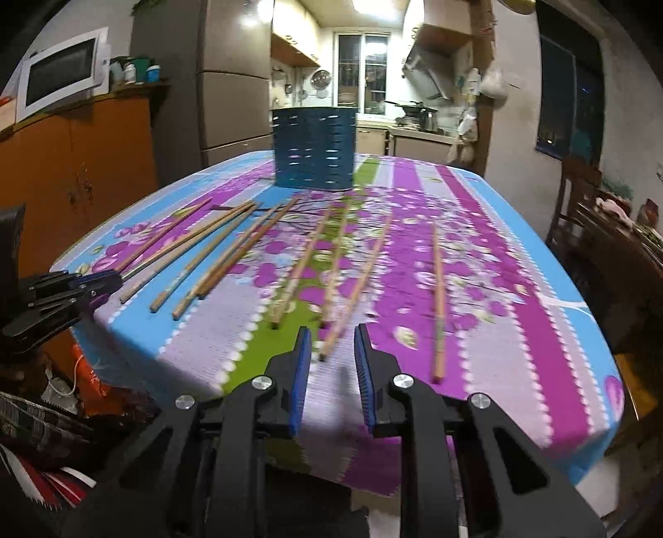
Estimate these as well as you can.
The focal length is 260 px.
Measured from the camera, the surface at x=214, y=380 is 12.9 cm away.
Measured from the camera, the surface at x=454, y=409 is 6.8 cm away.
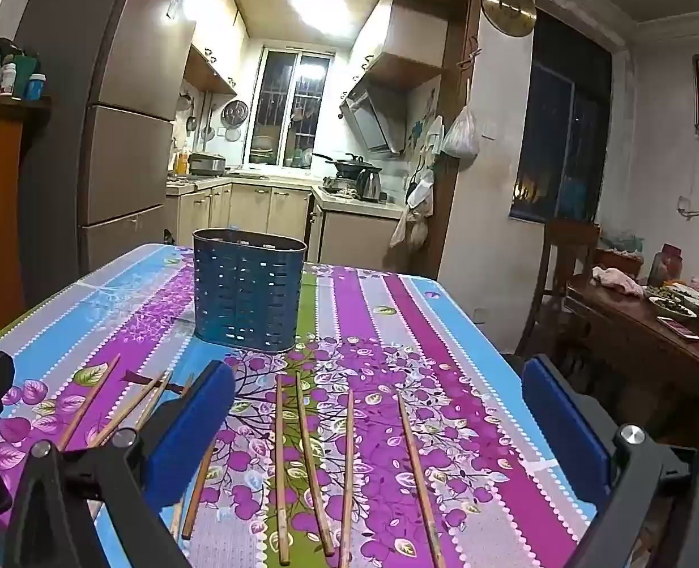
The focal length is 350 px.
Measured from the camera, the surface at x=463, y=217 is 163.3 cm away.
Measured from the camera, the surface at x=337, y=115 is 340.4 cm away.
